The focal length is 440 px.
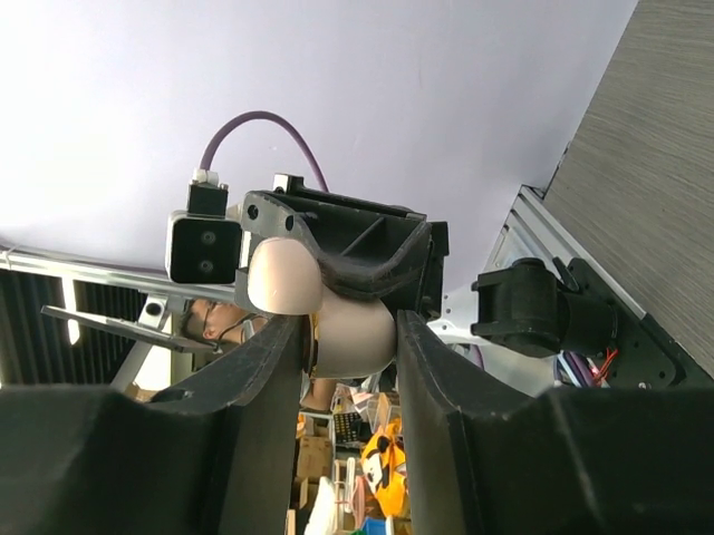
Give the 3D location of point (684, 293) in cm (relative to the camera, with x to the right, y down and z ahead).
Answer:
(29.1, 2.4, 38.6)

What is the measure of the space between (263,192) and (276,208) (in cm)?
2.1

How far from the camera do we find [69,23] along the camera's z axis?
558 mm

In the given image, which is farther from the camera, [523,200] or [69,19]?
[523,200]

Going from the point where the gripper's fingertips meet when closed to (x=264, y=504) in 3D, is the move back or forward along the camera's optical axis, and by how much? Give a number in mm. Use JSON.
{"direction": "back", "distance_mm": 62}

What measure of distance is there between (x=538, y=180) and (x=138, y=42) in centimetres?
61.4

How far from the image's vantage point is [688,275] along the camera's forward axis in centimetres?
38.4

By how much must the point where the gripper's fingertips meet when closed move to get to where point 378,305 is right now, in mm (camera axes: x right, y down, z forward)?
(9, -5, -5)

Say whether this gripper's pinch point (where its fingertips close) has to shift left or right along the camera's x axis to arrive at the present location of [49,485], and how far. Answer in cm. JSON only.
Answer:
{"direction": "left", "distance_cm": 2.0}

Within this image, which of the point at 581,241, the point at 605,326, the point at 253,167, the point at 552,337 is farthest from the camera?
the point at 253,167

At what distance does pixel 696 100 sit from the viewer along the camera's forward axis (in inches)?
16.05

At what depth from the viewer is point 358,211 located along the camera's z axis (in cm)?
21.4

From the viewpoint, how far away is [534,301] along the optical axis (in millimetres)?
406

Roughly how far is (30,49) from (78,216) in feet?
0.80

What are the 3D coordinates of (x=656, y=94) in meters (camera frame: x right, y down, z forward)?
(0.317, -0.184, 0.460)

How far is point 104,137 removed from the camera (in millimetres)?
636

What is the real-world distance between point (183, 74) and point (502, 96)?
45.1 centimetres

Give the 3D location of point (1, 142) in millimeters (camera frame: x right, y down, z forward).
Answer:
(-523, -183, 633)

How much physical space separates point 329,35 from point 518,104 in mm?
287

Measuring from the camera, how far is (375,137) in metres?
0.66

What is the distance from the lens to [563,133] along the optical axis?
2.165 ft

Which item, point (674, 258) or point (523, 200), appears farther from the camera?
point (523, 200)

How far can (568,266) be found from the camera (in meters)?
0.54

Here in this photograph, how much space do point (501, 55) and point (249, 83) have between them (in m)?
0.35

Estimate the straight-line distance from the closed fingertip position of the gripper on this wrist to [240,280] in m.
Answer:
0.12

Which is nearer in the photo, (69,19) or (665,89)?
(665,89)

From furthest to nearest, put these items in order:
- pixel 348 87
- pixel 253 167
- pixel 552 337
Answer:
pixel 253 167
pixel 348 87
pixel 552 337
